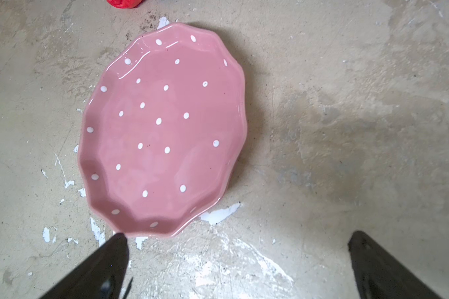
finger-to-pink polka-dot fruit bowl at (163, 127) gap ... 15.6 centimeters
